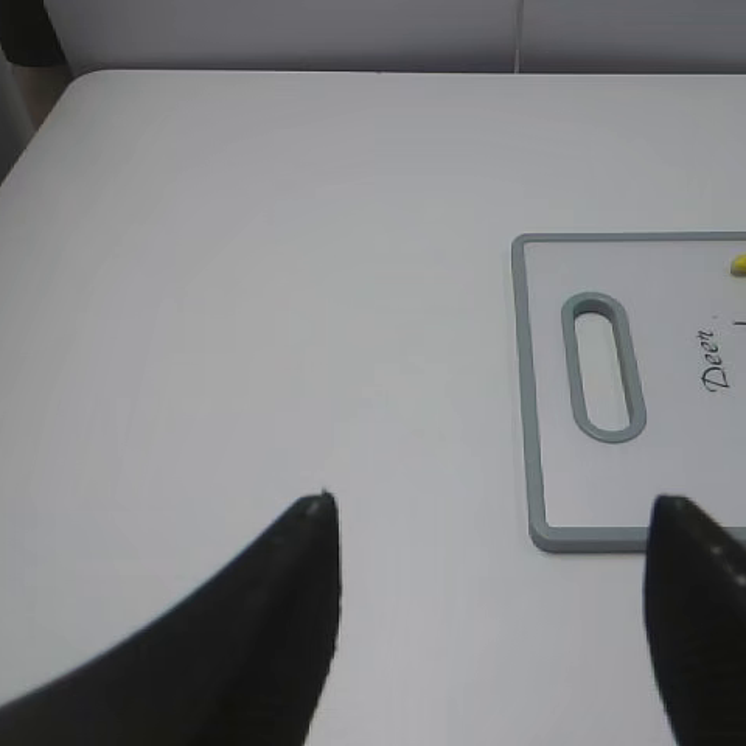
| slot handle pixel | (602, 366) |
